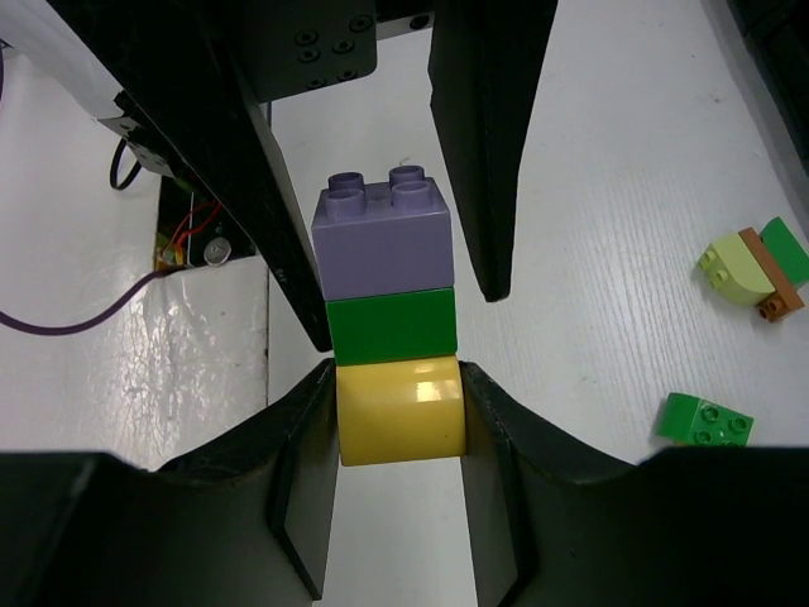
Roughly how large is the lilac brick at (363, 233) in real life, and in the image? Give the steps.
Actual size ≈ 3.1 cm
Endpoints: (314, 239), (451, 224)
Size in the image = √((451 - 314)² + (239 - 224)²) = 138 px
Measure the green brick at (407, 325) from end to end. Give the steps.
Actual size ≈ 3.1 cm
Endpoints: (332, 334), (455, 320)
Size in the image = √((455 - 332)² + (334 - 320)²) = 124 px
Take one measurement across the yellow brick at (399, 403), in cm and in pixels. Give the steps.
Actual size ≈ 2.5 cm
Endpoints: (396, 362), (405, 460)
Size in the image = √((405 - 396)² + (460 - 362)²) = 98 px
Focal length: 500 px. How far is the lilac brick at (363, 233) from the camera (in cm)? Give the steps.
Distance = focal length · actual size / size in the image = 500 · 3.1 / 138 = 11.2 cm
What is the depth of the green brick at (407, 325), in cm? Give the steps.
Distance = focal length · actual size / size in the image = 500 · 3.1 / 124 = 12.5 cm
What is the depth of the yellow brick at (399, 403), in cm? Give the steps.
Distance = focal length · actual size / size in the image = 500 · 2.5 / 98 = 12.8 cm
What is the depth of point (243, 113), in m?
0.099
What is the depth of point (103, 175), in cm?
57.6
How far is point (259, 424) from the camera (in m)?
0.095
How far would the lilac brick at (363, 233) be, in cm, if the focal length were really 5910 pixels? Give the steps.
Distance = focal length · actual size / size in the image = 5910 · 3.1 / 138 = 132.8 cm
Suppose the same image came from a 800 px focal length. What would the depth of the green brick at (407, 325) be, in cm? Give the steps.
Distance = focal length · actual size / size in the image = 800 · 3.1 / 124 = 20.0 cm
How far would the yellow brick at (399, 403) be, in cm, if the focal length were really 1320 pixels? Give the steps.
Distance = focal length · actual size / size in the image = 1320 · 2.5 / 98 = 33.7 cm
